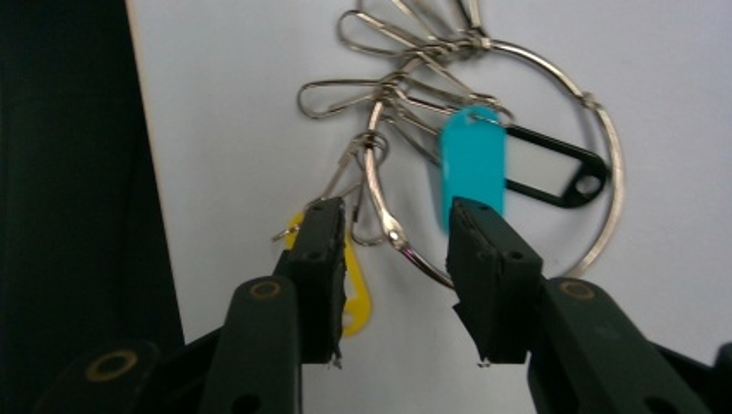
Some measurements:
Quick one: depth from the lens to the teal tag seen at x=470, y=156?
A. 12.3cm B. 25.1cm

A.

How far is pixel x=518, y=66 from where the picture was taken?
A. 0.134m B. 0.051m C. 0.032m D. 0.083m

A.

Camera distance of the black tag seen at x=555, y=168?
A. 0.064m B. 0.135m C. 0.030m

B.

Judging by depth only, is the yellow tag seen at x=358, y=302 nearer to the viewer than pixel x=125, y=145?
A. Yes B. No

A.

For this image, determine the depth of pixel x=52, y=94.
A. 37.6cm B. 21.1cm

B.

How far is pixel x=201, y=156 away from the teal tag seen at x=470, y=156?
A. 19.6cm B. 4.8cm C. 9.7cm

C.

